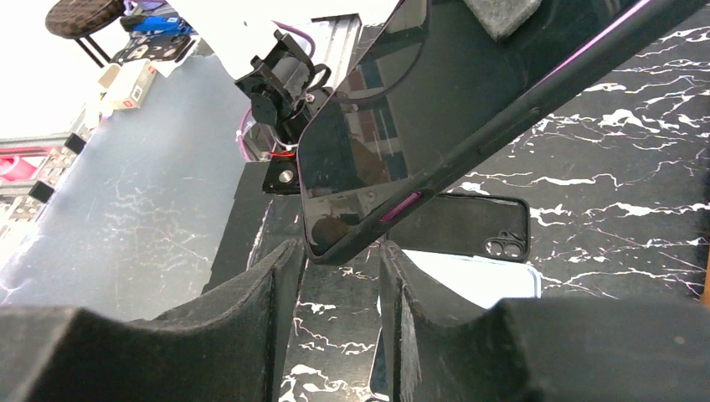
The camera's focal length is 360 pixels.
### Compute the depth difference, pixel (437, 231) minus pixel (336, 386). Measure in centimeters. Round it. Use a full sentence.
The distance from the camera to pixel (437, 231) exceeds that to pixel (336, 386) by 6 cm.

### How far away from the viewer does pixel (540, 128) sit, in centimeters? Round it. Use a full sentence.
The estimated depth of pixel (540, 128) from the camera is 44 cm.

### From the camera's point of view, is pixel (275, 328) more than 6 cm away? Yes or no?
Yes.

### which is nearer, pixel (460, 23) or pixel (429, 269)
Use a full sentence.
Of the two, pixel (460, 23) and pixel (429, 269), the one nearest the camera is pixel (460, 23).

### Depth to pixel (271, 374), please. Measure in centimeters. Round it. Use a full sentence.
The depth of pixel (271, 374) is 10 cm.

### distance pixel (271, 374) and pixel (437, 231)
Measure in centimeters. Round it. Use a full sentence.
Between pixel (271, 374) and pixel (437, 231), the distance is 32 cm.

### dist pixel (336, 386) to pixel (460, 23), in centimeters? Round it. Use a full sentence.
The distance of pixel (336, 386) from pixel (460, 23) is about 33 cm.

